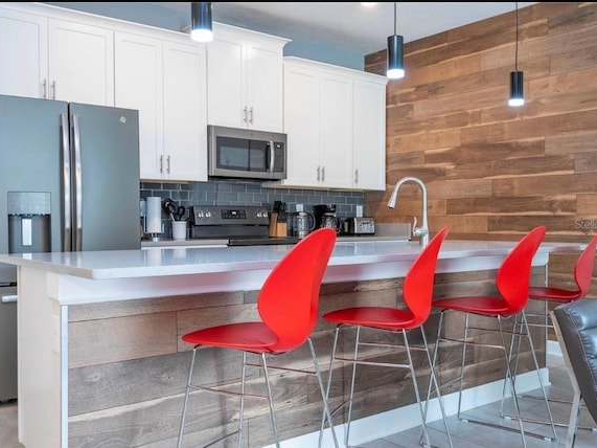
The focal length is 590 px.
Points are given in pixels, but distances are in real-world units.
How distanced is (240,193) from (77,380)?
325 cm

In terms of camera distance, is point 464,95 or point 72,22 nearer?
point 72,22

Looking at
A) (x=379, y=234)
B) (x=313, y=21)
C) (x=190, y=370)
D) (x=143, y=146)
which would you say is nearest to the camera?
(x=190, y=370)

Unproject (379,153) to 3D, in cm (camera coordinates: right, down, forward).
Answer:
(79, -69, 572)

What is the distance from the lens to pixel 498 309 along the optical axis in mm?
2691

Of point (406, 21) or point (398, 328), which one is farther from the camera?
point (406, 21)

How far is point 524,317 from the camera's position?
315 cm

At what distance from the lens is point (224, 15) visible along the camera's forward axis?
4718 mm

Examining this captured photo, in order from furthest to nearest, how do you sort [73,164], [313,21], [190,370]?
1. [313,21]
2. [73,164]
3. [190,370]

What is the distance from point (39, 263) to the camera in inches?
75.6

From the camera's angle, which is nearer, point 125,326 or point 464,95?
point 125,326

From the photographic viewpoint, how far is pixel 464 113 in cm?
510

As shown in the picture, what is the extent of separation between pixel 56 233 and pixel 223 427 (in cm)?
179

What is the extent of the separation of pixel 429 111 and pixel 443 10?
947mm

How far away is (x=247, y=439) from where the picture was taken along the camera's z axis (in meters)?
2.36

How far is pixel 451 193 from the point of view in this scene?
5.21 m

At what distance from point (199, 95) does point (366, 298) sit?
7.87 ft

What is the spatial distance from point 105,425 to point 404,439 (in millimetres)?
1469

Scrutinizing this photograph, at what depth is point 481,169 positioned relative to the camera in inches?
196

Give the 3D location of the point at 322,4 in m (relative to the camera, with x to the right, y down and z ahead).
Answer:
(0.19, -1.72, 4.60)

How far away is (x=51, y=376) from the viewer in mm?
2022

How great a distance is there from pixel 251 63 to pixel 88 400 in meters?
3.38

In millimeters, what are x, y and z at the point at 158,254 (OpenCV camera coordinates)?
(-538, 118, 2244)
